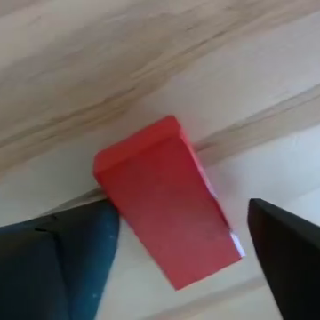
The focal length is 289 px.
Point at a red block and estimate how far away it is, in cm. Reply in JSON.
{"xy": [168, 209], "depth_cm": 9.7}
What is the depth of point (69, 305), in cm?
6.3
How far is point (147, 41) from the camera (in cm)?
8.7
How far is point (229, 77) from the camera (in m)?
0.095
